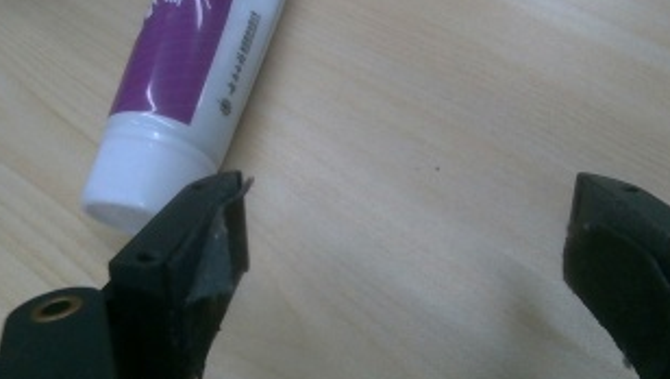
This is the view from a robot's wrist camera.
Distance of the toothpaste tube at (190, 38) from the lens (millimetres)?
127 millimeters

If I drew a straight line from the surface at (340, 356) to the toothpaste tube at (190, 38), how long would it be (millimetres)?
91 millimeters

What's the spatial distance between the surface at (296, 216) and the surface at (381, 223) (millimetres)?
24 millimeters

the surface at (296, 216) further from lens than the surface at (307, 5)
No

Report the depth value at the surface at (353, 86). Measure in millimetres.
149 millimeters

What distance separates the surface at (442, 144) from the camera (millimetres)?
138 millimeters

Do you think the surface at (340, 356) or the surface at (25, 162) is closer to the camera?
The surface at (340, 356)

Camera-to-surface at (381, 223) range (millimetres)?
130 millimeters

